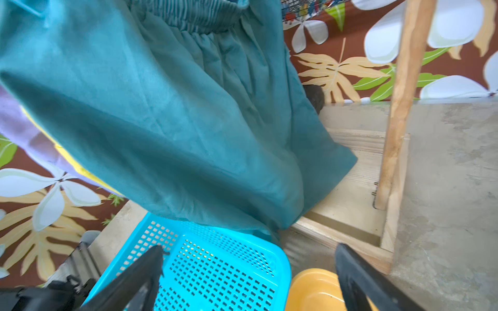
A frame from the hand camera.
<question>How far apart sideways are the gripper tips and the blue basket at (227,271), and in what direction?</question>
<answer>4.5 cm left</answer>
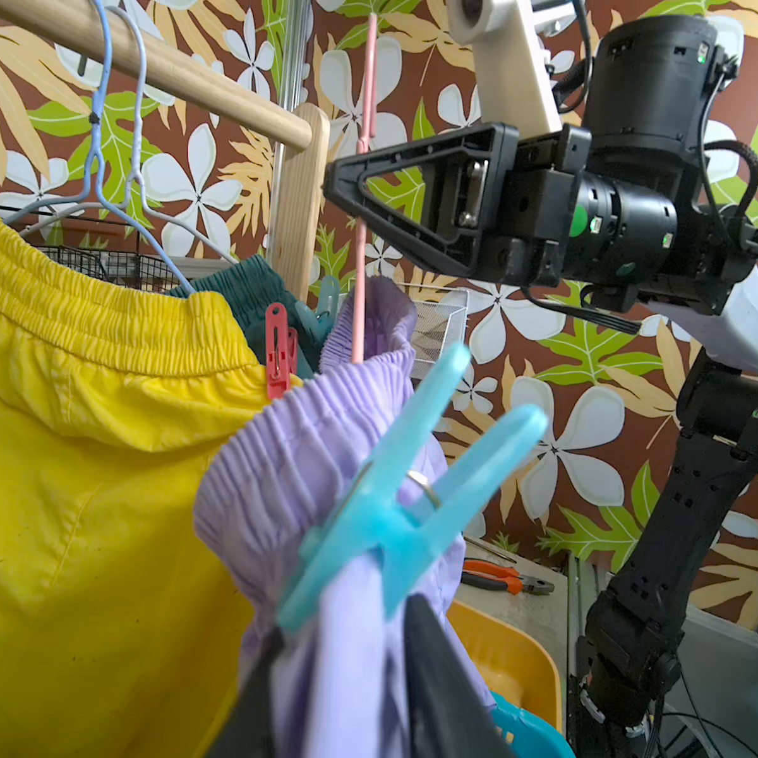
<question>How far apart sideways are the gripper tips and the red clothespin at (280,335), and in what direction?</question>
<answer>4.5 cm left</answer>
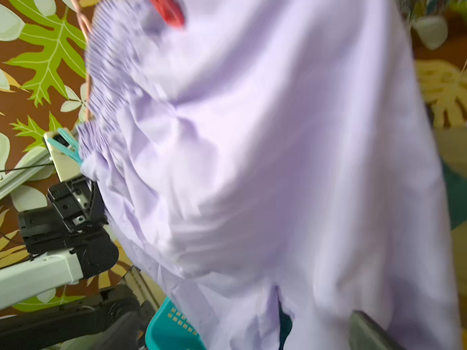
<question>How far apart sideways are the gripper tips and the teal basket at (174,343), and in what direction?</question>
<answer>13.3 cm left</answer>
